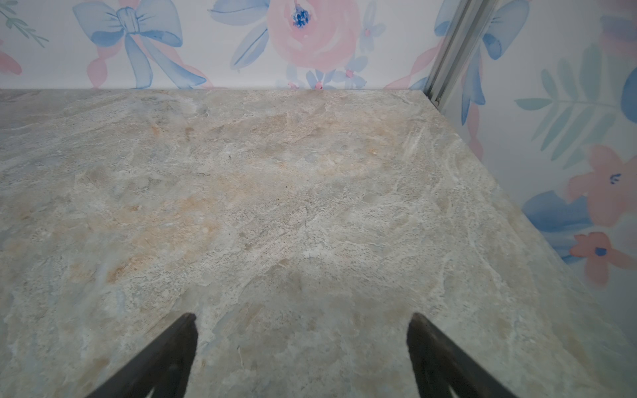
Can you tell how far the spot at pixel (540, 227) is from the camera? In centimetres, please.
27.9 centimetres
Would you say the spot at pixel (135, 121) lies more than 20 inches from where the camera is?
No
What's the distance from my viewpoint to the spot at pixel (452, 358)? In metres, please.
0.068 metres
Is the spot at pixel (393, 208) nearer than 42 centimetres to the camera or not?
Yes
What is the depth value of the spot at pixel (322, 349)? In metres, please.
0.156 metres
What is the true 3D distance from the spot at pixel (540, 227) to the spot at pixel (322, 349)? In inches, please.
12.5 inches
